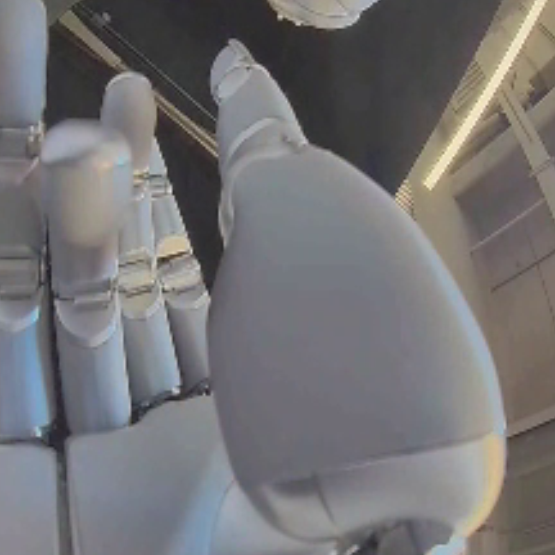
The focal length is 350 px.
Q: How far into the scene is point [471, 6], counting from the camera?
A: 39.8 inches
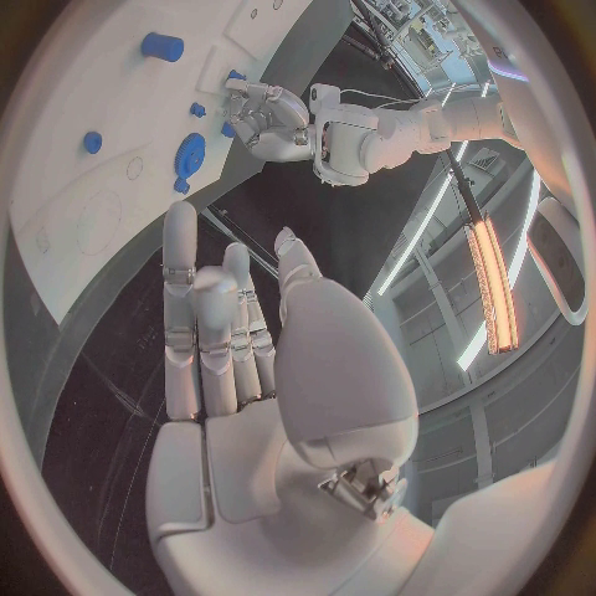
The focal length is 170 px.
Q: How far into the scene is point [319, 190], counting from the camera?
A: 38.9 inches
